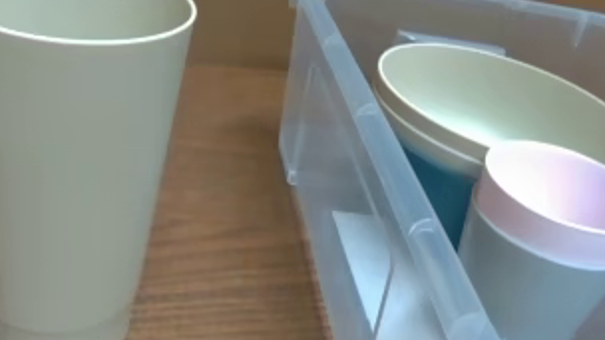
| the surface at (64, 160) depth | 21 centimetres |
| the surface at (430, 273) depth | 19 centimetres |
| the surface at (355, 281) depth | 29 centimetres |
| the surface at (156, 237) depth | 38 centimetres |
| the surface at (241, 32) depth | 60 centimetres |
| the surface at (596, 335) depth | 40 centimetres |
